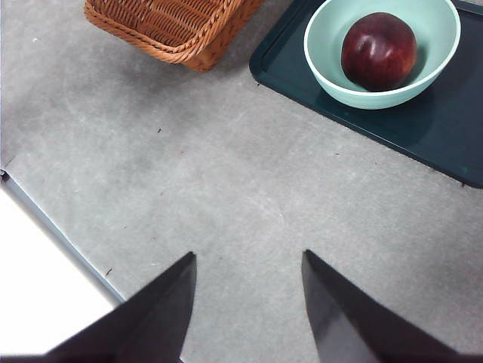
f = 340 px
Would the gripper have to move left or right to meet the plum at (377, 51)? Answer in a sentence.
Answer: To grasp the plum at (377, 51), the jaws have to slide right.
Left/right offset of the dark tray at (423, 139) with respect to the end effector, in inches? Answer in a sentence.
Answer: For the fingers to line up with the dark tray at (423, 139), the hand should shift 6.0 in right.
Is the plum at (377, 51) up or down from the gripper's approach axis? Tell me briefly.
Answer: You'd move up.
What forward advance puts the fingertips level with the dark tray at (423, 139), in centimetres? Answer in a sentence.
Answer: The remaining forward travel before the fingers are even with the dark tray at (423, 139) is 18.4 cm.
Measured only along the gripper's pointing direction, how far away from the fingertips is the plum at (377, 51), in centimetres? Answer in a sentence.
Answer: The fingertips would draw level with the plum at (377, 51) after a forward move of 19.2 cm.
